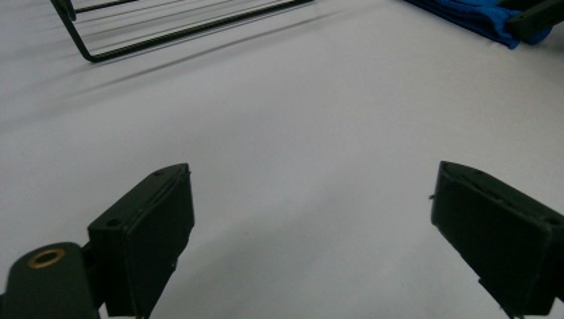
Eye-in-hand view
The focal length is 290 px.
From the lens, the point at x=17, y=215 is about 0.12 metres away.
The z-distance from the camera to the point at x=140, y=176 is 0.14 metres.
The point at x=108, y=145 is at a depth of 0.15 metres.
